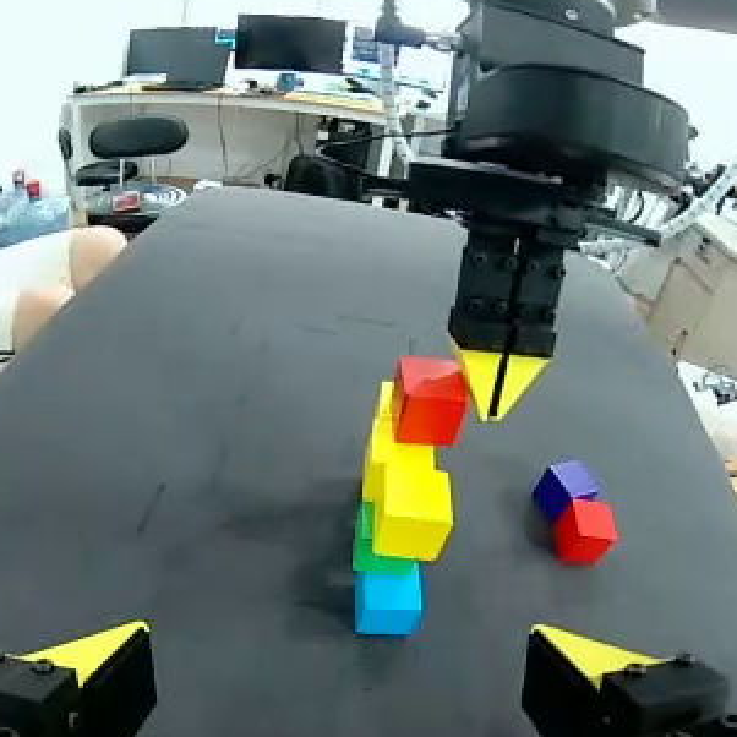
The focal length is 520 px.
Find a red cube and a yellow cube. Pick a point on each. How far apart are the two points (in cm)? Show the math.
Red cube: at (429, 402), depth ≈ 23.1 cm
Yellow cube: at (415, 508), depth ≈ 21.9 cm
Difference across the image ≈ 4.7 cm
Depth difference = 23.1 - 21.9 = 1.2 cm
Distance = sqrt(difference across the image^2 + depth difference^2) = sqrt(4.7^2 + 1.2^2) = 4.9 cm
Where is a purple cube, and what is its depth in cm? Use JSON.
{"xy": [566, 481], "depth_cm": 32.9}
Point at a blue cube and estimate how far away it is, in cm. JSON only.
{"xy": [388, 593], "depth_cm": 25.3}
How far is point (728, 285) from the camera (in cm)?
148.3
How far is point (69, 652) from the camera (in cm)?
8.2
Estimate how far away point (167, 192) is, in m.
1.429
